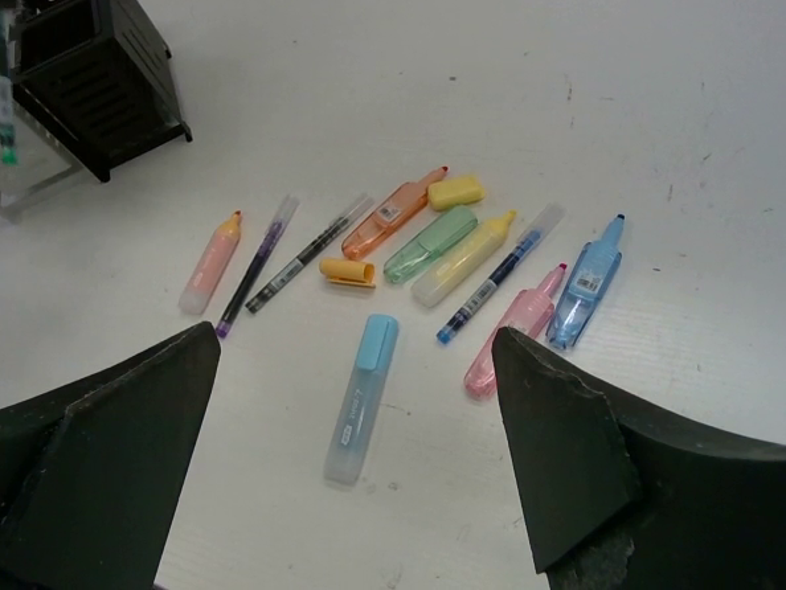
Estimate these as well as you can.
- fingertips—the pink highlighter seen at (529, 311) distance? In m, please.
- Roughly 0.24 m
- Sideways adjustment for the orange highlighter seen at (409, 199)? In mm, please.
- Right 33 mm
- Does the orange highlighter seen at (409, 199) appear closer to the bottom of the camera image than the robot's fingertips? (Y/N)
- N
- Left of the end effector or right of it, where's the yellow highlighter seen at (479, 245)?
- Right
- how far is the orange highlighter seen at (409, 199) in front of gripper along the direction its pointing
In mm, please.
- Roughly 244 mm
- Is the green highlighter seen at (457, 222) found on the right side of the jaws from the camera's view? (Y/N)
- Y
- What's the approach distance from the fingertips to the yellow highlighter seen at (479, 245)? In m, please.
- Roughly 0.19 m
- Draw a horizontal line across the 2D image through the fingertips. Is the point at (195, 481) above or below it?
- Below
